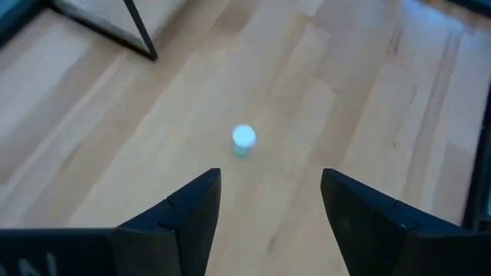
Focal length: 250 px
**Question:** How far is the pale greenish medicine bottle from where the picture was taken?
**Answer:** The camera is 29.6 cm from the pale greenish medicine bottle.

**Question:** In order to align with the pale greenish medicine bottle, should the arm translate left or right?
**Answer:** Left, judging by the image.

